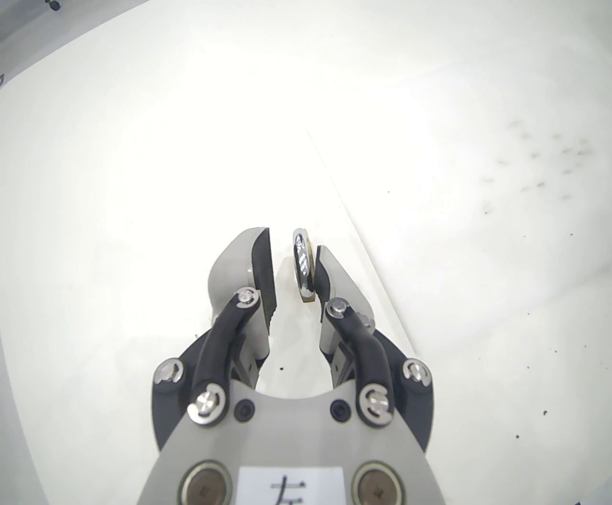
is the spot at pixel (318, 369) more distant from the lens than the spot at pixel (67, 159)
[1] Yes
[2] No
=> 2
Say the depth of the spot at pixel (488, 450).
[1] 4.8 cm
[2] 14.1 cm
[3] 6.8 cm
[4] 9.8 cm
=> 2
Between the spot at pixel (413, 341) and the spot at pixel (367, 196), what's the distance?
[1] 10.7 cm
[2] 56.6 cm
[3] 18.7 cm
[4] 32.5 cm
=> 1
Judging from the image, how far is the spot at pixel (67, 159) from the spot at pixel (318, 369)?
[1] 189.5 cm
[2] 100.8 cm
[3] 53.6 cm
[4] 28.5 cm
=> 4
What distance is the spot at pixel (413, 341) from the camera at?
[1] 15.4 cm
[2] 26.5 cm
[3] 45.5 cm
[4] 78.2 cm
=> 1
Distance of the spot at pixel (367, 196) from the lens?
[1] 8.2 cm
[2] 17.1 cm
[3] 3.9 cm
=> 2
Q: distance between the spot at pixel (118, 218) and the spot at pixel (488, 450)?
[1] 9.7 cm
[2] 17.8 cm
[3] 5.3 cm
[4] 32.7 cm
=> 4
